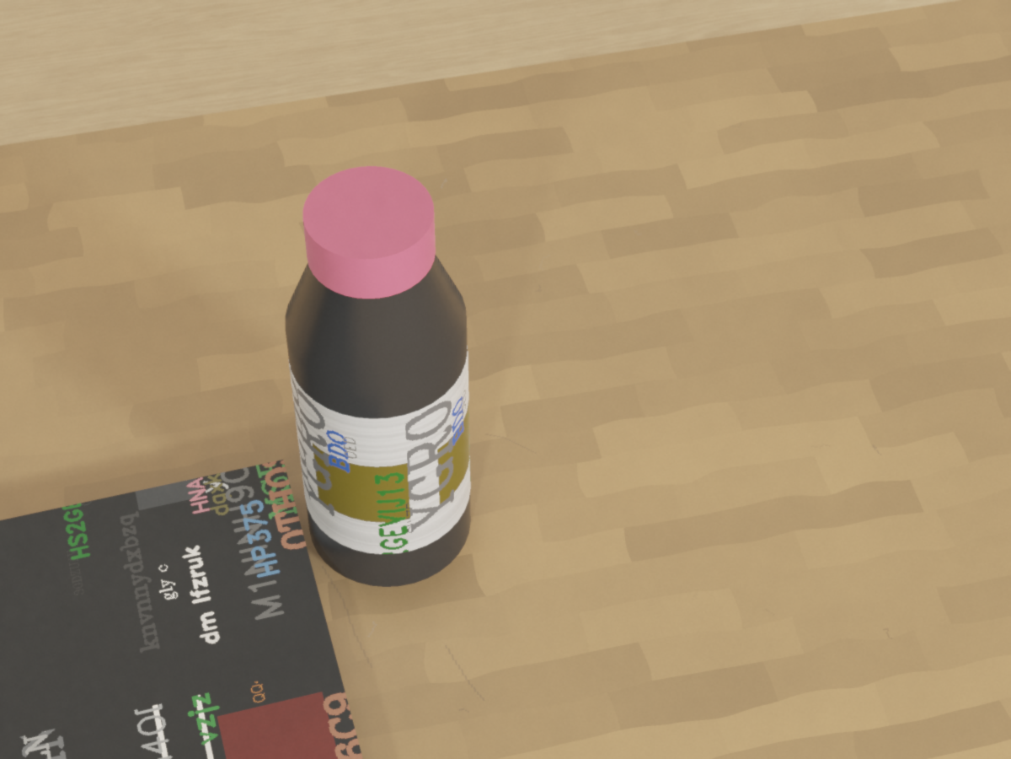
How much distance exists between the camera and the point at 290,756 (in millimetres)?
500

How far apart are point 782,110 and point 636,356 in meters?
0.118

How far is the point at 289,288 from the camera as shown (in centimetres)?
61.5

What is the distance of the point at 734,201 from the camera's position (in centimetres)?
63.9

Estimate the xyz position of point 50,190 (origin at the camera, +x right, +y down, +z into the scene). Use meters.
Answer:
(-0.142, -0.059, 0.642)

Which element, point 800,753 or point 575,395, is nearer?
point 800,753

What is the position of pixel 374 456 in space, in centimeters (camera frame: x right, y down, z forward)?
(-3.2, 1.9, 50.3)

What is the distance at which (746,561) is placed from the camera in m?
0.551

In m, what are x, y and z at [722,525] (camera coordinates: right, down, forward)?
(0.059, 0.040, 0.558)

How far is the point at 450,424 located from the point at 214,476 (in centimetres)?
8.3

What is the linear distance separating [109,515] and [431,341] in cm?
11.8

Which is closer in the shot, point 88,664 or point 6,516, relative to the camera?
point 88,664

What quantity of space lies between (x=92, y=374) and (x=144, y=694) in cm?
11.8

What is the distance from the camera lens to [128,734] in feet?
1.654

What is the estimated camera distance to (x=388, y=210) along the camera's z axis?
1.542 ft

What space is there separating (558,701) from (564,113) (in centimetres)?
22.0

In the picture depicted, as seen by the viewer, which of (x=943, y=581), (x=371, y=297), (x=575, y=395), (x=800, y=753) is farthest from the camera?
(x=575, y=395)

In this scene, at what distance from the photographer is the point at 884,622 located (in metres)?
0.538

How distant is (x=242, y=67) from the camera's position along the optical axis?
72.87 inches

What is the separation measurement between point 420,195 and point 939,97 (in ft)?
0.851

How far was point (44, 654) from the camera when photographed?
0.519m

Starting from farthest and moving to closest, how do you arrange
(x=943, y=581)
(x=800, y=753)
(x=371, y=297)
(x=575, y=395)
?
(x=575, y=395) → (x=943, y=581) → (x=800, y=753) → (x=371, y=297)
